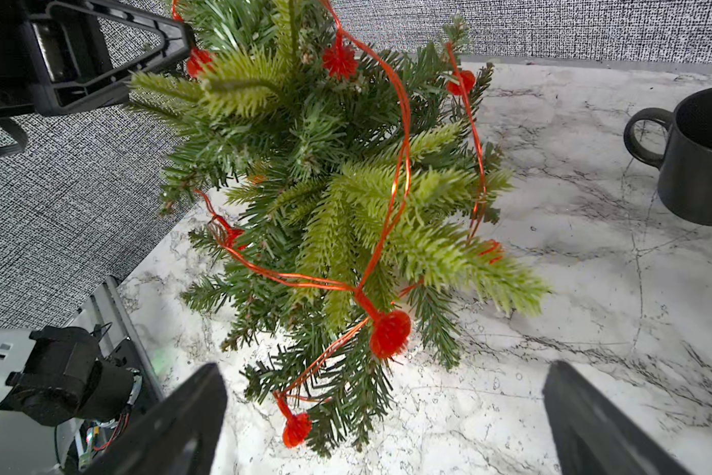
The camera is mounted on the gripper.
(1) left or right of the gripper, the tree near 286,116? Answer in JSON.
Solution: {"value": "left"}
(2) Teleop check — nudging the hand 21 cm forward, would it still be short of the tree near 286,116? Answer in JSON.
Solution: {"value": false}
